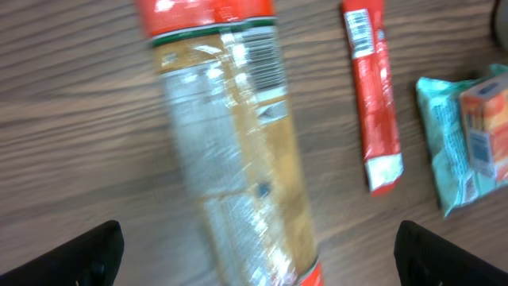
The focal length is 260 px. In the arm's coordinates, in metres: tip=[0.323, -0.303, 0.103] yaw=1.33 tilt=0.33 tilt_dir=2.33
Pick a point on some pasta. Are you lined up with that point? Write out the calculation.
Pasta: pixel (230, 151)
Spot straight below the gripper: (233, 176)
Gap right in the picture ≈ -0.002 m
Gap up in the picture ≈ 0.016 m
Picture right, in the arm's axes = (cos(yaw), sin(yaw)) = (cos(1.33), sin(1.33)) = (0.238, 0.971)
Picture up, in the arm's axes = (-sin(yaw), cos(yaw)) = (-0.971, 0.238)
Move = gap right × picture right + gap up × picture up = -0.002 × (0.238, 0.971) + 0.016 × (-0.971, 0.238) = (-0.016, 0.002) m
Target = tip + move = (0.323, -0.303) + (-0.016, 0.002) = (0.307, -0.301) m
Distance to move = √((-0.016)² + 0.002²) = 0.016 m
Lined up (within 0.02 m)? 0.016 < 0.02, so yes
